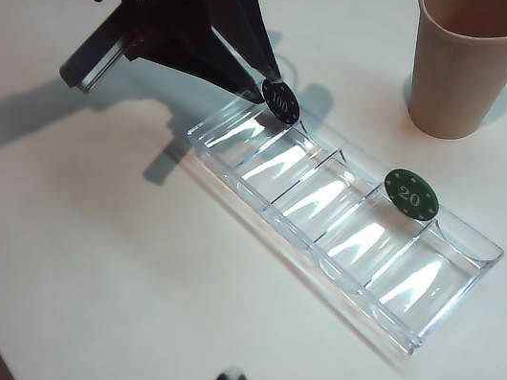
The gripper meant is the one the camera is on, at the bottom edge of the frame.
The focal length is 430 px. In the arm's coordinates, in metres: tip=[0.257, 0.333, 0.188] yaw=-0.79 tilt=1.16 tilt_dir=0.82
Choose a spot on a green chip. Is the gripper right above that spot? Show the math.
Green chip: pixel (410, 192)
Going straight down, the gripper lands: below the image
Gap right in the image ≈ 0.082 m
Gap up in the image ≈ 0.138 m
Image right, in the arm's axes = (cos(yaw), sin(yaw)) = (cos(-0.79), sin(-0.79)) = (0.704, -0.710)
Image up, in the arm's axes = (-sin(yaw), cos(yaw)) = (0.710, 0.704)
Move = gap right × image right + gap up × image up = 0.082 × (0.704, -0.710) + 0.138 × (0.710, 0.704) = (0.156, 0.039) m
Target = tip + move = (0.257, 0.333) + (0.156, 0.039) = (0.413, 0.372) m
Distance to move = √(0.156² + 0.039²) = 0.161 m
Lined up (within 0.02 m)? 0.161 ≥ 0.02, so no
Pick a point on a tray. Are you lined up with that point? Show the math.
Tray: pixel (397, 272)
Going straight down, the gripper lands: below the image
Gap right in the image ≈ 0.073 m
Gap up in the image ≈ 0.098 m
Image right, in the arm's axes = (cos(yaw), sin(yaw)) = (cos(-0.79), sin(-0.79)) = (0.704, -0.710)
Image up, in the arm's axes = (-sin(yaw), cos(yaw)) = (0.710, 0.704)
Move = gap right × image right + gap up × image up = 0.073 × (0.704, -0.710) + 0.098 × (0.710, 0.704) = (0.121, 0.017) m
Target = tip + move = (0.257, 0.333) + (0.121, 0.017) = (0.378, 0.350) m
Distance to move = √(0.121² + 0.017²) = 0.122 m
Lined up (within 0.02 m)? 0.122 ≥ 0.02, so no
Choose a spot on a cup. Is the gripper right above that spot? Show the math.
Cup: pixel (480, 25)
Going straight down, the gripper lands: below the image
Gap right in the image ≈ 0.135 m
Gap up in the image ≈ 0.245 m
Image right, in the arm's axes = (cos(yaw), sin(yaw)) = (cos(-0.79), sin(-0.79)) = (0.704, -0.710)
Image up, in the arm's axes = (-sin(yaw), cos(yaw)) = (0.710, 0.704)
Move = gap right × image right + gap up × image up = 0.135 × (0.704, -0.710) + 0.245 × (0.710, 0.704) = (0.269, 0.077) m
Target = tip + move = (0.257, 0.333) + (0.269, 0.077) = (0.526, 0.410) m
Distance to move = √(0.269² + 0.077²) = 0.280 m
Lined up (within 0.02 m)? 0.280 ≥ 0.02, so no
